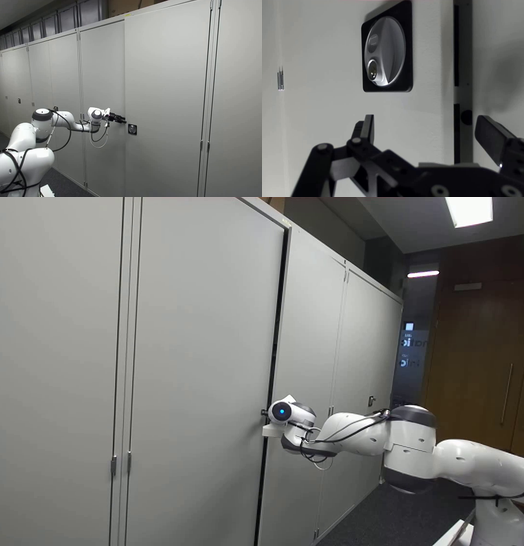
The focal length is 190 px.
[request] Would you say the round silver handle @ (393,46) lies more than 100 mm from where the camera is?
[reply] yes
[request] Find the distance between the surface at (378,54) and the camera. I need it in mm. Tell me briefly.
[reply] From the lens, the surface at (378,54) is about 202 mm away.
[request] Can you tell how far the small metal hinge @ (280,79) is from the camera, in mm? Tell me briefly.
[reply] The distance from the camera to the small metal hinge @ (280,79) is 644 mm.
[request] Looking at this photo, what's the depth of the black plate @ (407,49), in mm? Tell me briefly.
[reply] The estimated depth of the black plate @ (407,49) from the camera is 192 mm.
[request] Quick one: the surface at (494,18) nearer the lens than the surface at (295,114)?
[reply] yes
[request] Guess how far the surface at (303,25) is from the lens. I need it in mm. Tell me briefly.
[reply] The depth of the surface at (303,25) is 448 mm.
